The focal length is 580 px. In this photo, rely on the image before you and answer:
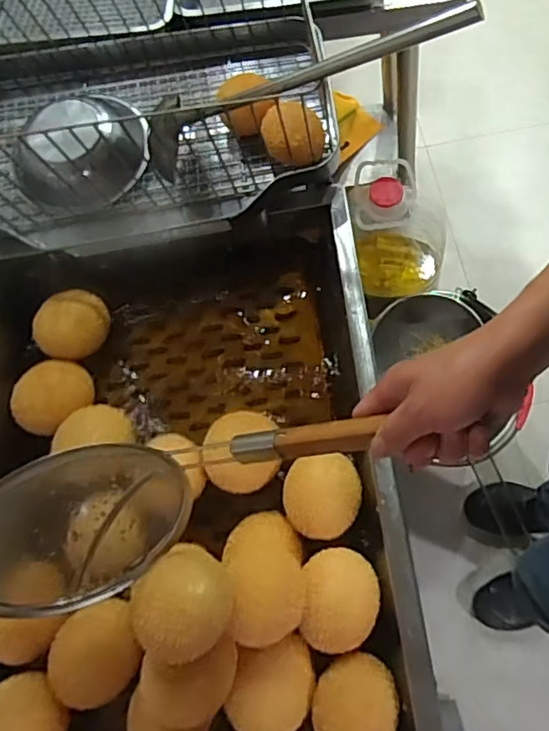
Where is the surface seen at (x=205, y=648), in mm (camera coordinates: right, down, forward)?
(-49, 223, 574)

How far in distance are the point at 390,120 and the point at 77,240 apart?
952 millimetres

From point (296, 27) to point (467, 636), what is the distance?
3.847 feet

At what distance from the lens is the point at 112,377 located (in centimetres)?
81.3

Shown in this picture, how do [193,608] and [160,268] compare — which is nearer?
[193,608]

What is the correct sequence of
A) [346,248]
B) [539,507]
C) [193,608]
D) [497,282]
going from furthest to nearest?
[497,282] > [539,507] > [346,248] > [193,608]

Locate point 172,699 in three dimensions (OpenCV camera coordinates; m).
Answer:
(-0.077, 0.269, 0.602)

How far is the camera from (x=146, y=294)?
81.3 centimetres

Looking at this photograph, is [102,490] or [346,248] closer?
[102,490]

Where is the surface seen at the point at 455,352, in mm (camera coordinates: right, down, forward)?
(124, -10, 390)

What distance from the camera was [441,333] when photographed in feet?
3.766

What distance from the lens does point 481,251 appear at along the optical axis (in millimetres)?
1472

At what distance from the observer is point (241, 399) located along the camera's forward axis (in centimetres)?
78.4

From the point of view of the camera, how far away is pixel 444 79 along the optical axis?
5.158ft

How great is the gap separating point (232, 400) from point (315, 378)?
112 millimetres

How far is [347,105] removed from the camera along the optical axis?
1.373 metres

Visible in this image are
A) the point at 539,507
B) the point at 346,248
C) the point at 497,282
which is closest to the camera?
the point at 346,248

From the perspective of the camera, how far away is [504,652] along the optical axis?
1234 mm

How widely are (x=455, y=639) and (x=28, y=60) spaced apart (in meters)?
1.271

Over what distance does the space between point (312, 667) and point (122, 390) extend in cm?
38.0

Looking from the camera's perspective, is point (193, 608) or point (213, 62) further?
point (213, 62)

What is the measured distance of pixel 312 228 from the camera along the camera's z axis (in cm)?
79.1

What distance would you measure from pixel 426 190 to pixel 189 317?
0.974m
